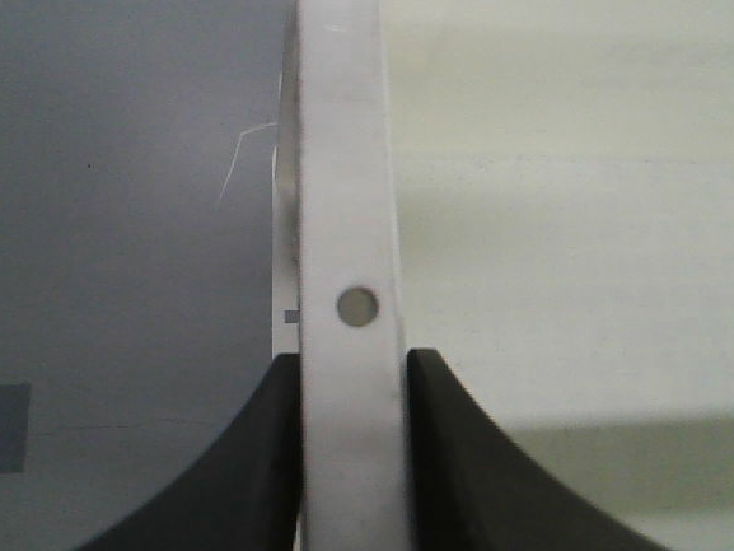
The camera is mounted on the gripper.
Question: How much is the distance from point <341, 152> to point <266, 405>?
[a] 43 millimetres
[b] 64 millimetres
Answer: [a]

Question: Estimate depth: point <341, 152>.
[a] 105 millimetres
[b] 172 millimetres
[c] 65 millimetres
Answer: [a]

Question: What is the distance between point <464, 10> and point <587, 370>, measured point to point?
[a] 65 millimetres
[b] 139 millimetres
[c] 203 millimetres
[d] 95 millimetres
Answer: [c]

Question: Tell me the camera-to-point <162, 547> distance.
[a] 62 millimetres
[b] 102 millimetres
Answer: [a]

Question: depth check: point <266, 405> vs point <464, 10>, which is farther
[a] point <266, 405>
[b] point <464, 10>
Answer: [b]

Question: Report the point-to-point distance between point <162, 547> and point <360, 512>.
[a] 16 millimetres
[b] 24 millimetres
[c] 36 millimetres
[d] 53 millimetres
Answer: [c]

